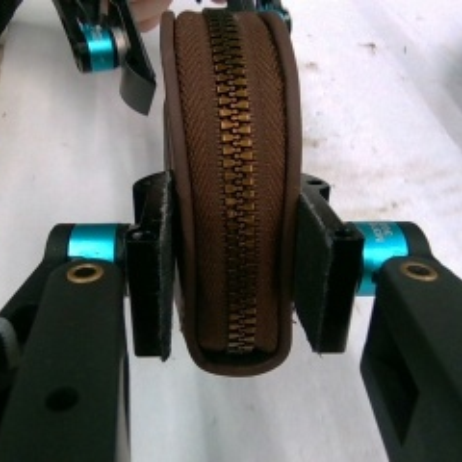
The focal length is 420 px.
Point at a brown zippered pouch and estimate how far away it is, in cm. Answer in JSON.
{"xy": [226, 52], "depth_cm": 9.3}
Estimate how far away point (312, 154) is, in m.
0.23
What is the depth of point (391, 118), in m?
0.24
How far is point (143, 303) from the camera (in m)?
0.08
